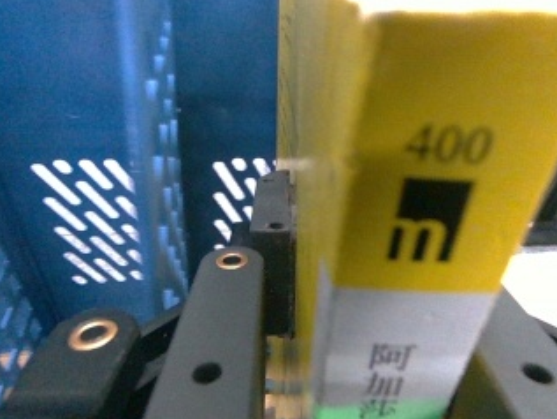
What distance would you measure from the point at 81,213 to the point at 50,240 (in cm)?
2.5

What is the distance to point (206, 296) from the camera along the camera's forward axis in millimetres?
67

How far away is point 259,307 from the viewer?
0.065 m

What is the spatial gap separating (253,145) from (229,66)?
0.040 metres

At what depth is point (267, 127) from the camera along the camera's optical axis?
18.6 centimetres

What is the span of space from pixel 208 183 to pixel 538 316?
29.1 centimetres

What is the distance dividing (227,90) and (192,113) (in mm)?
20

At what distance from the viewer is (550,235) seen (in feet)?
4.531

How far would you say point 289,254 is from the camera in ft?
0.279

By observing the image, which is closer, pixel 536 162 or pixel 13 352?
pixel 536 162

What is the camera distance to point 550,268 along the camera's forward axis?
350 mm

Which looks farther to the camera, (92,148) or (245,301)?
(92,148)

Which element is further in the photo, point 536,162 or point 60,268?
point 60,268

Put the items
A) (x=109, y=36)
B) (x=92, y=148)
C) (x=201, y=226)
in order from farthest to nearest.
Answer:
(x=201, y=226)
(x=92, y=148)
(x=109, y=36)

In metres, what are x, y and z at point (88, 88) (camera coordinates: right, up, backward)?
(-0.079, 0.050, -0.162)

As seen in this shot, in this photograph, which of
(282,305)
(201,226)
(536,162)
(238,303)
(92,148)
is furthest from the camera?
(201,226)

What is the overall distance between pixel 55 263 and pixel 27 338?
4.1cm

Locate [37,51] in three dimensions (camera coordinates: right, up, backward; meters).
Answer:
(-0.092, 0.060, -0.150)

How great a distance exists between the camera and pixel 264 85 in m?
0.173

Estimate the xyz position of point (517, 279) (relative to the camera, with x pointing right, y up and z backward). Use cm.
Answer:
(21.8, -6.3, -33.5)

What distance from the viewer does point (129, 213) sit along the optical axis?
0.677ft

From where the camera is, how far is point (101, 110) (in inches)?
6.62

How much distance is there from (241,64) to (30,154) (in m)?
0.103
